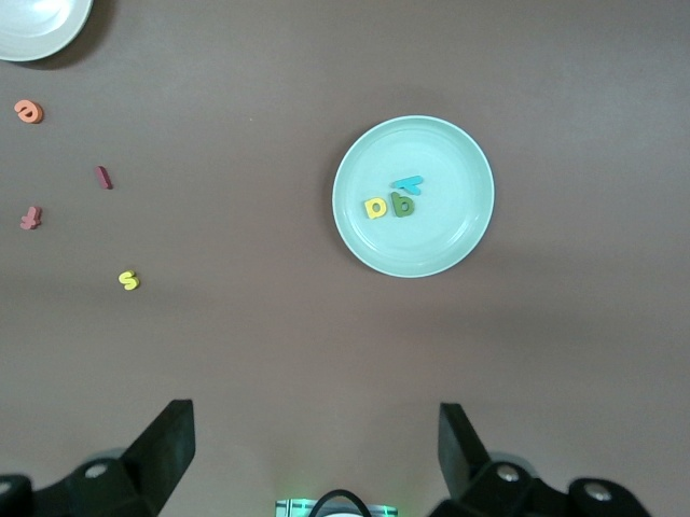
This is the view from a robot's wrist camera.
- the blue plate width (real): 196mm
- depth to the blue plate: 544mm
